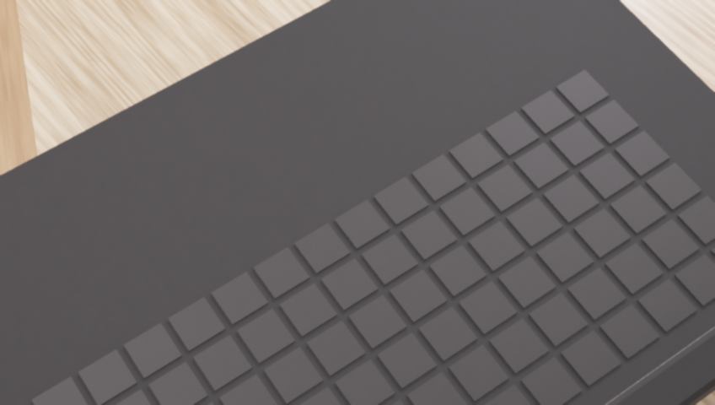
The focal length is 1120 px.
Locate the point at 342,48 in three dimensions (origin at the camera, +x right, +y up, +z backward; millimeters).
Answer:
(-6, 67, -491)

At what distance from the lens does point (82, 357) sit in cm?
41.9

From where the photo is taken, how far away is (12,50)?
50.6 cm

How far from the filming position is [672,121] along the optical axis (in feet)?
1.547

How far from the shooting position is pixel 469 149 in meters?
0.464

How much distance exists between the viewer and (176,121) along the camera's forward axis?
0.472 meters

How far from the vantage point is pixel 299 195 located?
0.454m

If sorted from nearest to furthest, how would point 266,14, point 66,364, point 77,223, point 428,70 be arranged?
point 66,364 < point 77,223 < point 428,70 < point 266,14

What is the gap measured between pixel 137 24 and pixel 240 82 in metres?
0.067

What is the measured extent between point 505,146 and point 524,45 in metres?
0.055

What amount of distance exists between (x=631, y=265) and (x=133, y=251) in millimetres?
194

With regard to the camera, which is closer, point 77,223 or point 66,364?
point 66,364

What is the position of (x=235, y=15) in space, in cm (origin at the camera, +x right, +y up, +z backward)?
(-5.6, 8.6, -51.7)

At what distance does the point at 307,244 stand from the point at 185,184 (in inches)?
2.27

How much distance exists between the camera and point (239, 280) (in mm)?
434

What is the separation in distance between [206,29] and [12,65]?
8.8 centimetres

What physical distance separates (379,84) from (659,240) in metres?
0.133

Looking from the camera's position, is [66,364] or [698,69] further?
[698,69]

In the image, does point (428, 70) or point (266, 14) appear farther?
point (266, 14)

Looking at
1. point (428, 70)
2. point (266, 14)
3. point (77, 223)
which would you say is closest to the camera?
point (77, 223)

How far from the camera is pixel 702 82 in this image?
0.482 m

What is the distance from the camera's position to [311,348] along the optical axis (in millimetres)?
420

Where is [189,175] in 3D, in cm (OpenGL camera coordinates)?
(-6.9, 1.1, -45.9)
